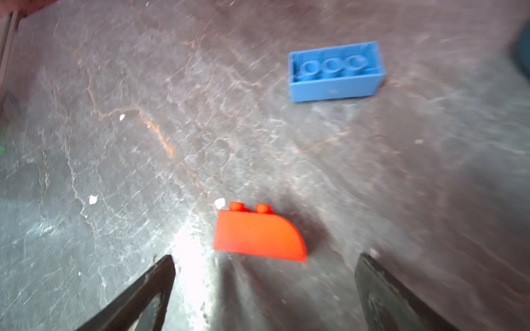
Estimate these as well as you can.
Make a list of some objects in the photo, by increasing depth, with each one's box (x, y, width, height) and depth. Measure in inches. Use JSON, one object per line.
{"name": "red toy brick", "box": [214, 202, 93, 59], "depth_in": 3.7}
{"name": "blue toy brick", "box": [289, 41, 97, 61], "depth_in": 5.3}

